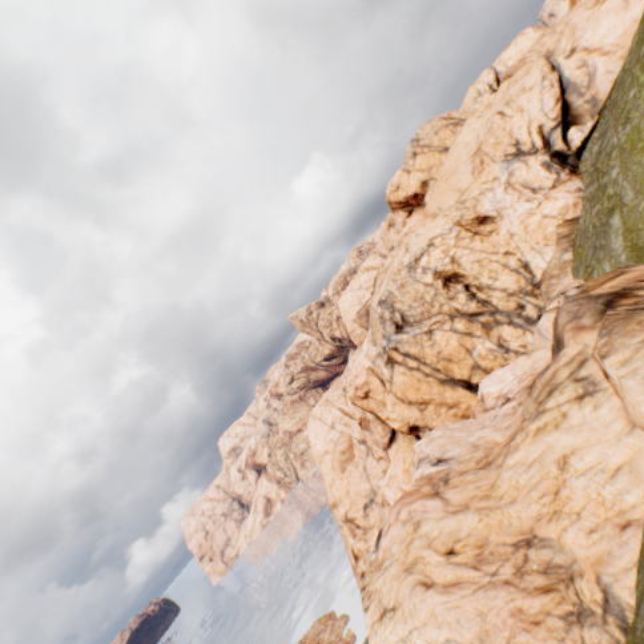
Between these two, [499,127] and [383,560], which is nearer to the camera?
[383,560]

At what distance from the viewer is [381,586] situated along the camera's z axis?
17.9 m

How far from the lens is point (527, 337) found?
34.4 m

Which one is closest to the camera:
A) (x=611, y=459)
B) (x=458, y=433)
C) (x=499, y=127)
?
(x=611, y=459)

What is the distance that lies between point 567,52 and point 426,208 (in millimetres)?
21011

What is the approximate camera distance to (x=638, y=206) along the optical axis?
21.9 m

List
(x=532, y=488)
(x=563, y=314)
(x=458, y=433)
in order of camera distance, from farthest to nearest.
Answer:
(x=458, y=433), (x=563, y=314), (x=532, y=488)

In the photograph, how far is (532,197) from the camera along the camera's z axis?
36.1m

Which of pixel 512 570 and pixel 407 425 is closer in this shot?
pixel 512 570

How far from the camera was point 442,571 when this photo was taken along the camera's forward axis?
15.9 meters

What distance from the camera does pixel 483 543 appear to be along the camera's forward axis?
16.2 m

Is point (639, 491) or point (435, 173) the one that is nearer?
point (639, 491)

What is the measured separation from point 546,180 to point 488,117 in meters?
8.98

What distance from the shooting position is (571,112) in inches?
1400

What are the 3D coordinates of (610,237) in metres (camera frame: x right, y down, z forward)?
(15.56, -4.64, 23.60)

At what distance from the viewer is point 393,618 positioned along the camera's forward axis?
16151 mm

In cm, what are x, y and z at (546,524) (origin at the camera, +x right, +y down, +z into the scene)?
(756, 676, 1517)

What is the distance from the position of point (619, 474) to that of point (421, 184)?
48120 millimetres

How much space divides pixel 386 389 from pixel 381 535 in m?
21.9

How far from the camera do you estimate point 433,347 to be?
1479 inches

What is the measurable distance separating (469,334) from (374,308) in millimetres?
9747

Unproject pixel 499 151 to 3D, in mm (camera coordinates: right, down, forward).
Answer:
(16120, -15557, 38550)

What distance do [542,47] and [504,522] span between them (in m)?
38.9
